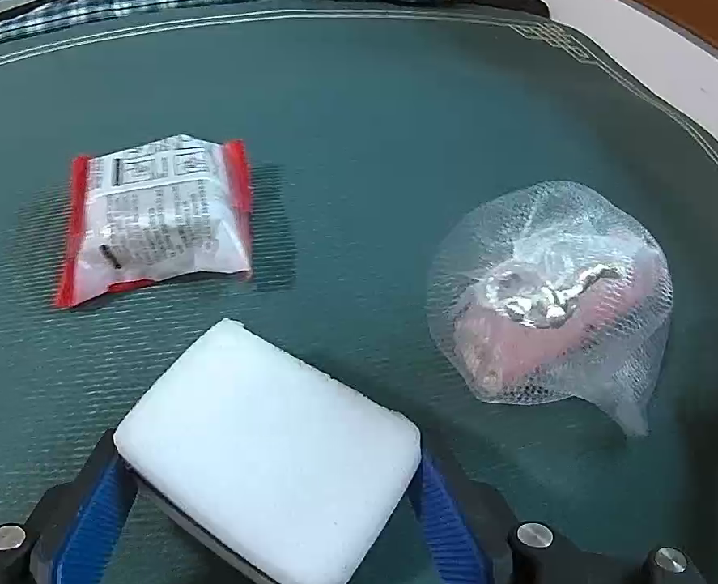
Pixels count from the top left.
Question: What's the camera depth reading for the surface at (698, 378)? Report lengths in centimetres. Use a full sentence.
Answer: The z-distance from the camera to the surface at (698, 378) is 16.7 cm.

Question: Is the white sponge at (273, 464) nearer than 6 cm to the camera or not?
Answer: No.

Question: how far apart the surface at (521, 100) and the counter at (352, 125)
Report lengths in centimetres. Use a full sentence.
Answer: The segment joining the surface at (521, 100) and the counter at (352, 125) has a length of 12.6 cm.

